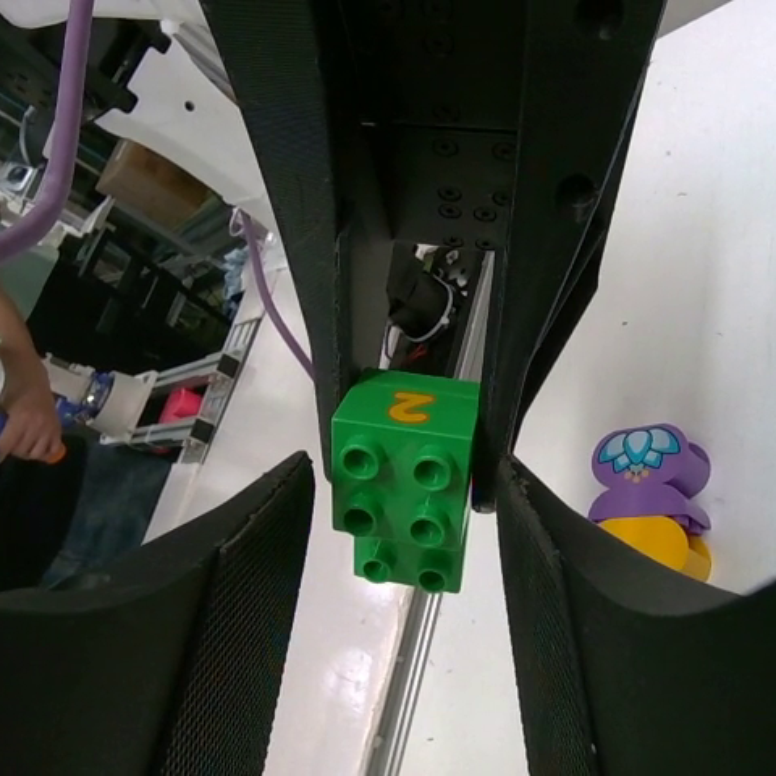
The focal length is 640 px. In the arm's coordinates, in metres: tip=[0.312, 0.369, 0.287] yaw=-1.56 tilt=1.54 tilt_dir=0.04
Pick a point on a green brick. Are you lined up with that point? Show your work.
Green brick: pixel (403, 445)
Going straight down, the gripper lands at: (403, 467)
Gap right in the picture ≈ 0.007 m
Gap up in the picture ≈ 0.000 m
Picture right, in the arm's axes = (cos(yaw), sin(yaw)) = (cos(-1.56), sin(-1.56)) = (0.011, -1.000)
Picture up, in the arm's axes = (-sin(yaw), cos(yaw)) = (1.000, 0.011)
Move = gap right * picture right + gap up * picture up = 0.007 * (0.011, -1.000) + 0.000 * (1.000, 0.011) = (0.000, -0.007) m
New position = tip + move = (0.312, 0.369) + (0.000, -0.007) = (0.312, 0.362) m
Distance to move = sqrt(0.000^2 + (-0.007)^2) = 0.007 m
Lined up (within 0.02 m)? 0.007 < 0.02, so yes
